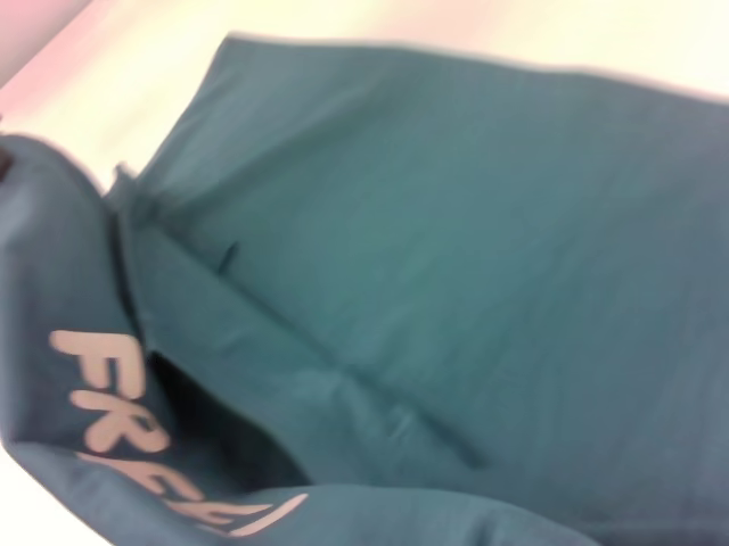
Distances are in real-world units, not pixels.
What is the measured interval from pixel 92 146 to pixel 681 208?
1.620 feet

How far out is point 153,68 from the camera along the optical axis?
648 millimetres

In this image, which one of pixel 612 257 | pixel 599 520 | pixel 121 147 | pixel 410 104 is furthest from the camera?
pixel 121 147

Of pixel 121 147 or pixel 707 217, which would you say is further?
pixel 121 147

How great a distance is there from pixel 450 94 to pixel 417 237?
0.377 feet

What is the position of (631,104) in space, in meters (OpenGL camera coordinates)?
(0.151, 0.099, -0.404)

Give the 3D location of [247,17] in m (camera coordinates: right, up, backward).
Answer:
(-0.112, 0.232, -0.627)

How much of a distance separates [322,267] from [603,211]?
171 mm

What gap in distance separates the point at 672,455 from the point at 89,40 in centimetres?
68.3

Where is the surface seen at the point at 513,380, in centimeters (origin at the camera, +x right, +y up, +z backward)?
(7.0, -5.3, -34.4)

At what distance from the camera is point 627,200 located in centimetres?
37.3

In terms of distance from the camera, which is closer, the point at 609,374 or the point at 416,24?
the point at 609,374

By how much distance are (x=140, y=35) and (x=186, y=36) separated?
0.07 m

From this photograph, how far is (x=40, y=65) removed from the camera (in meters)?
0.74

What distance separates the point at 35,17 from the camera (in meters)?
0.76

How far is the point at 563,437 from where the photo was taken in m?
0.32

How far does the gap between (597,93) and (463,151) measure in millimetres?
86

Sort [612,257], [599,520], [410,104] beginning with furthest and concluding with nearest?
[410,104]
[612,257]
[599,520]

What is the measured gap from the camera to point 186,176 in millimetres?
535

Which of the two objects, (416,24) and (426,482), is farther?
(416,24)

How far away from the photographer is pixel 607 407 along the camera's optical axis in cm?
31.9

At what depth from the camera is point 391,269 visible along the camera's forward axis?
414 millimetres

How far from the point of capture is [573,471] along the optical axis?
12.22 inches
